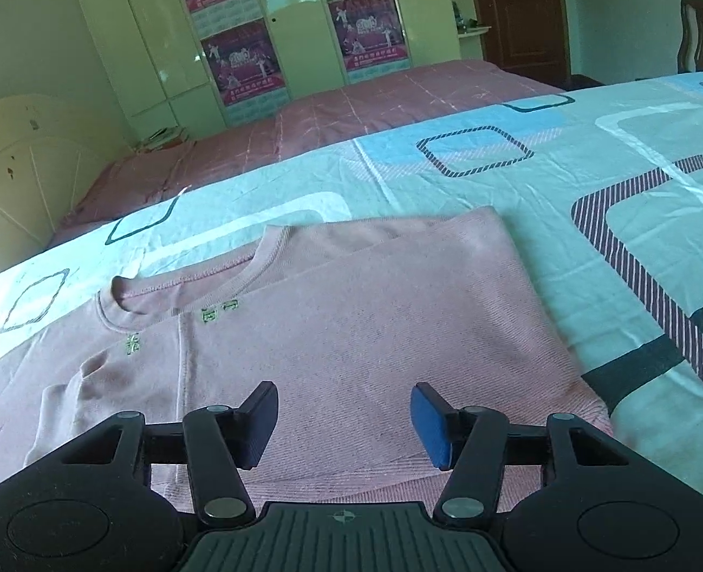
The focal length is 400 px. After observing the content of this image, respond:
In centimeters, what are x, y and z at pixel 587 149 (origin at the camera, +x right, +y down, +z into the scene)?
(25.9, -15.1, 37.1)

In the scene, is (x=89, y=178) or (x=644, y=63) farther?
(x=644, y=63)

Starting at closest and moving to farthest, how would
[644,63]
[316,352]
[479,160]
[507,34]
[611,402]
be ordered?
[611,402]
[316,352]
[479,160]
[644,63]
[507,34]

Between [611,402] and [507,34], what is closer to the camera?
[611,402]

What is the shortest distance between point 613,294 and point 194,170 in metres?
1.57

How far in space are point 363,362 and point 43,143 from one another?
1.74 m

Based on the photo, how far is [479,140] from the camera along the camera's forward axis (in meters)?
0.43

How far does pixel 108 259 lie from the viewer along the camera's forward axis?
433 millimetres

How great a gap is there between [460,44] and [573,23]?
1256 millimetres

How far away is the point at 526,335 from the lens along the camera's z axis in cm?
21.7

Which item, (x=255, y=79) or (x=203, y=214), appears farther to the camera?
(x=255, y=79)

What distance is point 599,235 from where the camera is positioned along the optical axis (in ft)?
0.91

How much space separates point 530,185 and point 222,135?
5.716ft

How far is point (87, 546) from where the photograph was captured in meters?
0.04

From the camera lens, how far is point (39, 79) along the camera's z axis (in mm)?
1231

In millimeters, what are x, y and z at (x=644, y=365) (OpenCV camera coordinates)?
(172, 46, 188)

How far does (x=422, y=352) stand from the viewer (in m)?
0.23

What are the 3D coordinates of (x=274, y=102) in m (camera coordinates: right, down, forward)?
(-0.459, -1.109, 2.234)

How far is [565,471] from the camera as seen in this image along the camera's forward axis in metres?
0.06

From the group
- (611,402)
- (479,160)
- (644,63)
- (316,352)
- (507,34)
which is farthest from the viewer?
(507,34)

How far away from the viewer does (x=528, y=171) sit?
364 millimetres

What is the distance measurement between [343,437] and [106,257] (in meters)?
0.41

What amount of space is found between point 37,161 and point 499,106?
161.8 centimetres
